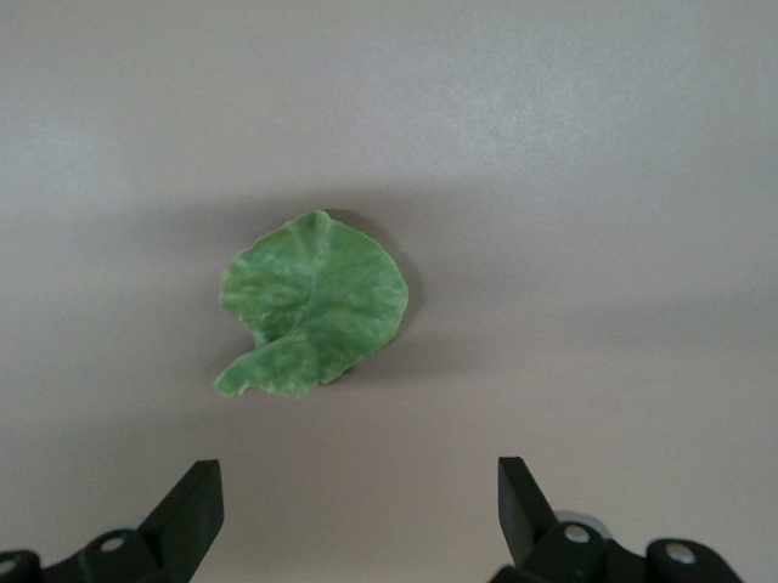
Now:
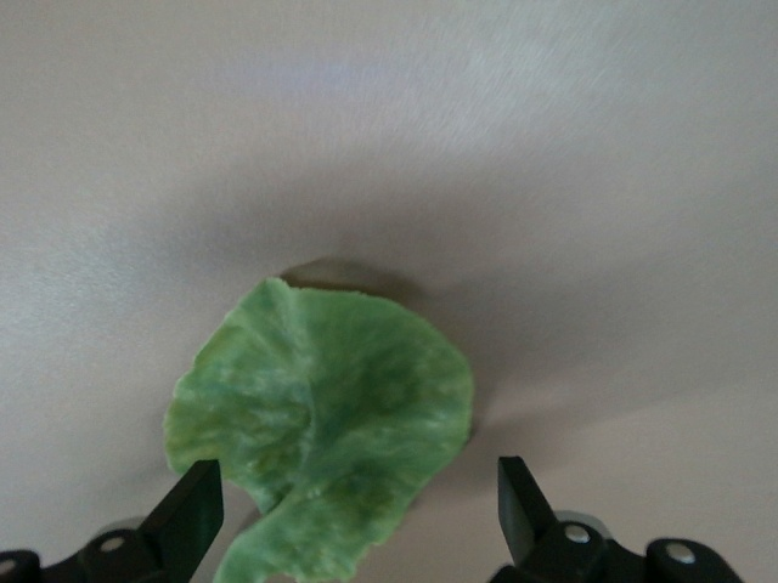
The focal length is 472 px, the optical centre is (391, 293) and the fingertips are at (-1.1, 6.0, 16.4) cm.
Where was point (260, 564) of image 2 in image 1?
[250, 375]
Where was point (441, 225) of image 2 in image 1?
[419, 212]
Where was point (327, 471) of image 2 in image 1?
[310, 329]
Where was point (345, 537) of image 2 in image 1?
[307, 370]
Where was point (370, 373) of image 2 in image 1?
[352, 282]
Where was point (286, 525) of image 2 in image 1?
[277, 352]
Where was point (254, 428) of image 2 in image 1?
[275, 293]
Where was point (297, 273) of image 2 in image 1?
[333, 213]
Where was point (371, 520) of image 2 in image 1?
[324, 366]
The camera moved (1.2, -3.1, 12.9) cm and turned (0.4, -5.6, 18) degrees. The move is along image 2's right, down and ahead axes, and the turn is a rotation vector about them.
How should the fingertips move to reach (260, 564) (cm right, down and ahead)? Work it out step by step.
Same point in image 1: (250, 375)
Lens distortion: small
Without the rotation = (250, 375) rotated by (-0.4, 5.6, -18) degrees = (330, 408)
Parallax in y = 408 - 564 = -156 px
Pixels from centre = 408 - 293 = 115 px
Depth = (focal length · move down - pixels from centre · move ahead) / parallax = (472 · (-3.1) - 115 · 12.9) / (-156) = (-1463.2 - 1483.5) / (-156) = -2946.7 / (-156) = 18.9 cm
Right of the camera = (x - centre x) · depth / focal length = (260 - 391) · 18.9 / 472 = -5.2 cm
Down from the camera = (y - centre y) · depth / focal length = (564 - 293) · 18.9 / 472 = 10.9 cm
From the fingertips = (right, down, depth) - fingertips = (-5.2, 10.9, 18.9) - (-1.1, 6.0, 16.4) = (-4.1, 4.9, 2.5) cm
Is that point where the fingertips would close? no
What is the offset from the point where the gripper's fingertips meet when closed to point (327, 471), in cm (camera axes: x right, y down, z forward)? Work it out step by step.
Same point in image 1: (310, 329)
Lens distortion: small
Without the rotation = (310, 329) rotated by (-0.4, 5.6, -18) degrees = (371, 348)
Parallax in y = 348 - 471 = -123 px
Pixels from centre = 348 - 293 = 55 px
Depth = (focal length · move down - pixels from centre · move ahead) / parallax = (472 · (-3.1) - 55 · 12.9) / (-123) = (-1463.2 - 709.5) / (-123) = -2172.7 / (-123) = 17.7 cm
Right of the camera = (x - centre x) · depth / focal length = (327 - 391) · 17.7 / 472 = -2.4 cm
Down from the camera = (y - centre y) · depth / focal length = (471 - 293) · 17.7 / 472 = 6.7 cm
From the fingertips = (right, down, depth) - fingertips = (-2.4, 6.7, 17.7) - (-1.1, 6.0, 16.4) = (-1.3, 0.7, 1.3) cm
Is that point where the fingertips would close? maybe
